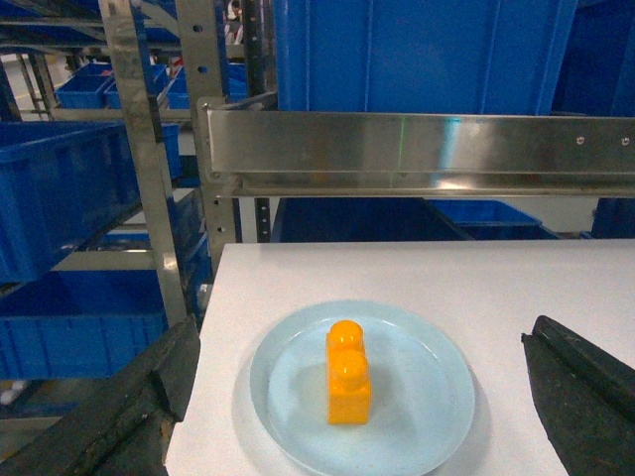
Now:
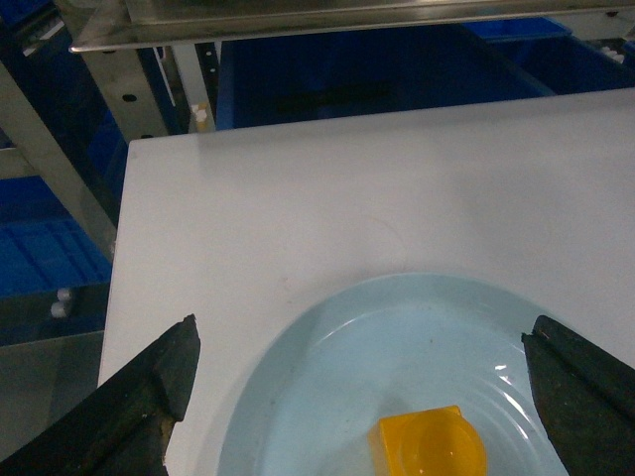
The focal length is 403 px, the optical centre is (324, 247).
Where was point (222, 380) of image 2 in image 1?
[258, 338]
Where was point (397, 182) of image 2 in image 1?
[364, 272]
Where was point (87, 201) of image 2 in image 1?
[177, 290]
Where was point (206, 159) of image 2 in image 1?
[263, 254]
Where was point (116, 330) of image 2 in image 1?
[209, 317]
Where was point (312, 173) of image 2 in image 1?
[318, 264]
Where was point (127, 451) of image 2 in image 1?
on the gripper
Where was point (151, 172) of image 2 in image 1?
[233, 257]
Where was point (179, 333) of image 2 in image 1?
on the gripper
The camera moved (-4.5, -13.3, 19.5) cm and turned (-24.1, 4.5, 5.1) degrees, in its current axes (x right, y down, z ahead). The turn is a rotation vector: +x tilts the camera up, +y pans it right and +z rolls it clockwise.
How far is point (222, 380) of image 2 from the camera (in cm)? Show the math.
Match in image 1: (258, 338)
Lens distortion: small
Without the rotation = (258, 338) rotated by (24.1, -4.5, -5.1) degrees = (226, 173)
Parallax in y = 173 - 380 = -207 px
Pixels from centre = 173 - 247 = -74 px
Depth = (focal length * move down - pixels from centre * move ahead) / parallax = (403 * (-13.3) - (-74) * 19.5) / (-207) = (-5359.9 - (-1443)) / (-207) = -3916.9 / (-207) = 18.9 cm
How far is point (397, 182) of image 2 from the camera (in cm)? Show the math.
Match in image 1: (364, 272)
Lens distortion: small
Without the rotation = (364, 272) rotated by (24.1, -4.5, -5.1) degrees = (328, 94)
Parallax in y = 94 - 182 = -88 px
Pixels from centre = 94 - 247 = -153 px
Depth = (focal length * move down - pixels from centre * move ahead) / parallax = (403 * (-13.3) - (-153) * 19.5) / (-88) = (-5359.9 - (-2983.5)) / (-88) = -2376.4 / (-88) = 27.0 cm
